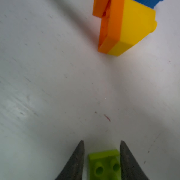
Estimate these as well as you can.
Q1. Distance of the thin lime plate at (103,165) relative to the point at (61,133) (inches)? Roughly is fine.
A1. 2 inches.

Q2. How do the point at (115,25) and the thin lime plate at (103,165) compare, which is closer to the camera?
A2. The point at (115,25).

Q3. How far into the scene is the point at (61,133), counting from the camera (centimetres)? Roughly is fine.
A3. 10 centimetres.

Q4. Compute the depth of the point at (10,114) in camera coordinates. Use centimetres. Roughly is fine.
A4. 9 centimetres.

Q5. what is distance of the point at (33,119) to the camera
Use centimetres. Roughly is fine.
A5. 9 centimetres.

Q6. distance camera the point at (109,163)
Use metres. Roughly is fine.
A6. 0.09 metres.

